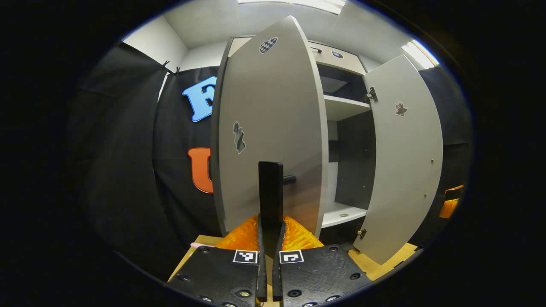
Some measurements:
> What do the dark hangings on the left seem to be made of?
They seem to be made of black fabric.
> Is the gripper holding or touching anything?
The gripper doesn't appear to be holding anything, though its fingers are in front of a door and may be near its handle.
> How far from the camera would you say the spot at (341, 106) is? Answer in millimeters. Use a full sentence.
The camera sees the spot at (341, 106) at a depth of 369mm.
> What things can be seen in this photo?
There is a grey cabinet with its doors open, dark curtains or cloth, a blue letter F, an orange U shape, ceiling lights and a black gripper with printed markers.
